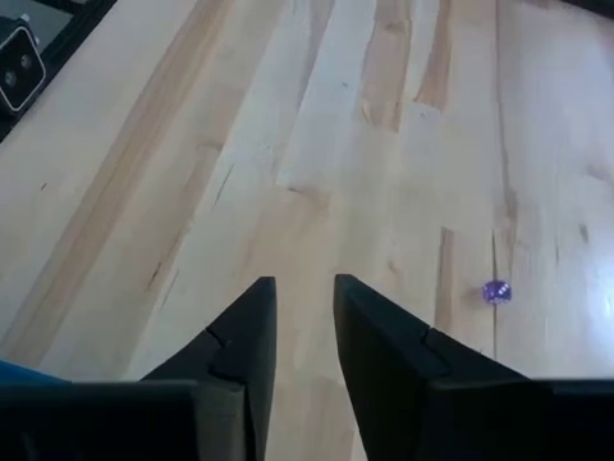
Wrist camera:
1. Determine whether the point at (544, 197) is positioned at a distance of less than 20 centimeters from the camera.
No
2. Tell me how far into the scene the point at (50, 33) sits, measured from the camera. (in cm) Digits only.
32.0
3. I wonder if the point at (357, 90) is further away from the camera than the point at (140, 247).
Yes
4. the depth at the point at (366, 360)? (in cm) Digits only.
8.2
